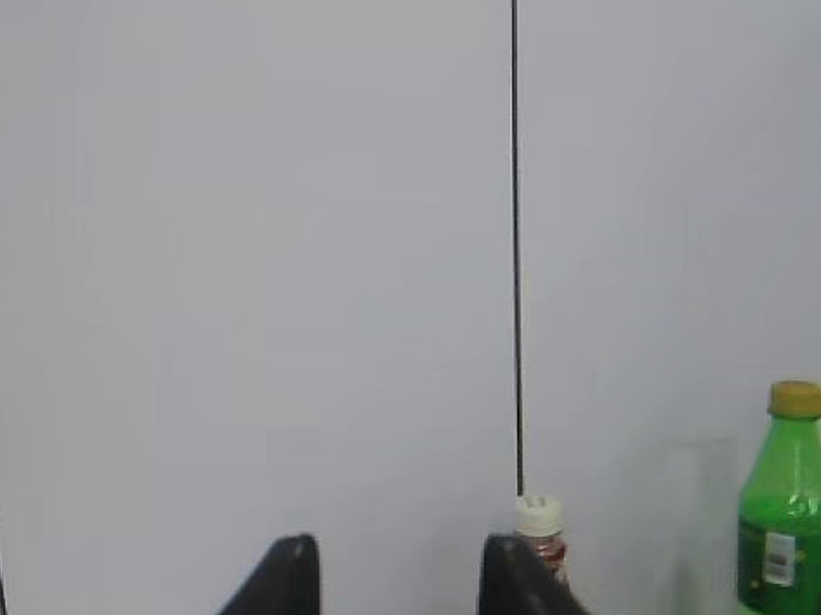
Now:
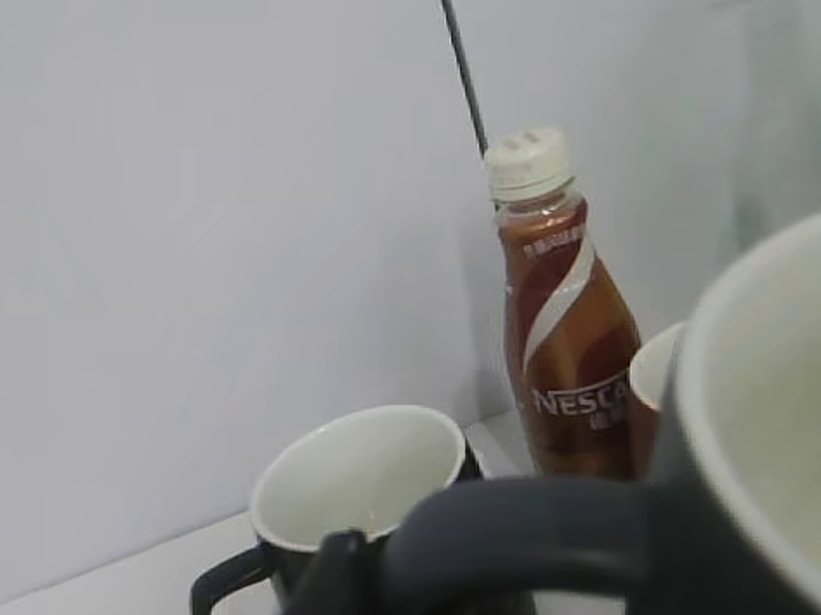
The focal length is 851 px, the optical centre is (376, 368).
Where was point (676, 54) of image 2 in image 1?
[654, 465]
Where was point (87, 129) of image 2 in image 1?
[293, 409]
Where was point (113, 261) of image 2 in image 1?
[278, 485]
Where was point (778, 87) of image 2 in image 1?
[717, 503]
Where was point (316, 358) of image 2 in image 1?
[378, 581]
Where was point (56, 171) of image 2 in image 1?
[267, 426]
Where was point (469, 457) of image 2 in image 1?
out of view
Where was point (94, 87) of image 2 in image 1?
[305, 388]
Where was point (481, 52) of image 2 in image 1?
[533, 431]
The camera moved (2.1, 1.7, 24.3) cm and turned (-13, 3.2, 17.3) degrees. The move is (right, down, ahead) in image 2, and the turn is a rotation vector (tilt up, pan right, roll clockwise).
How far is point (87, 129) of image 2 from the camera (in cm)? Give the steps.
In image 1: (293, 409)
Lens distortion: small
Corrected for the turn = (293, 409) rotated by (13, -3.2, -17.3) degrees = (231, 248)
Shift in x = 231 − 87 = 144 px
Pixels from centre = 231 − 376 = -145 px
Depth = (focal length × move right − pixels from centre × move ahead) ÷ shift = (851 × 2.1 − (-145) × 24.3) ÷ 144 = (1787.1 − (-3523.5)) ÷ 144 = 5310.6 ÷ 144 = 36.9 cm
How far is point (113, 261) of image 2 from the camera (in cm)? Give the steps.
In image 1: (278, 485)
Lens distortion: small
Corrected for the turn = (278, 485) rotated by (13, -3.2, -17.3) degrees = (241, 325)
Shift in x = 241 − 113 = 128 px
Pixels from centre = 241 − 376 = -135 px
Depth = (focal length × move right − pixels from centre × move ahead) ÷ shift = (851 × 2.1 − (-135) × 24.3) ÷ 128 = (1787.1 − (-3280.5)) ÷ 128 = 5067.6 ÷ 128 = 39.6 cm
